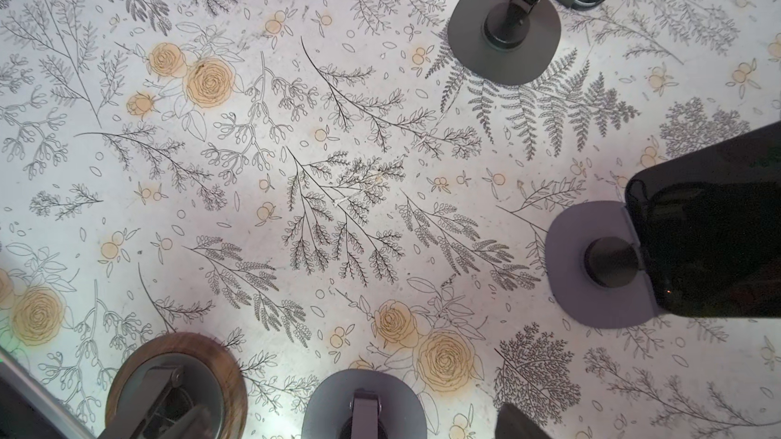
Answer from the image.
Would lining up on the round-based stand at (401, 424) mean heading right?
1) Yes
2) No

1) Yes

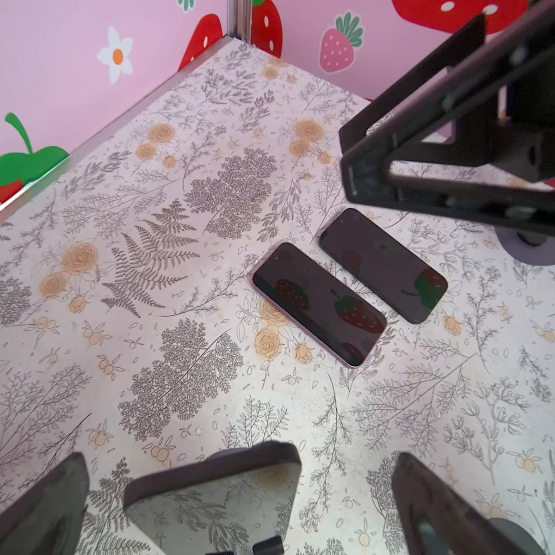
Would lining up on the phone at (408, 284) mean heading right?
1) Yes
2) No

1) Yes

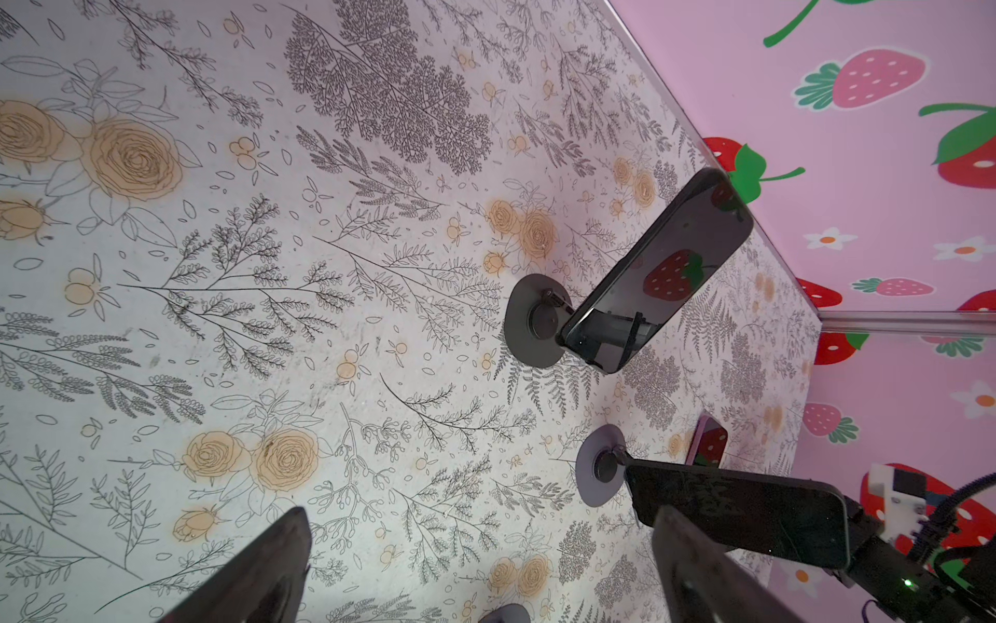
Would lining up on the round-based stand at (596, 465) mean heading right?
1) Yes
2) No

1) Yes

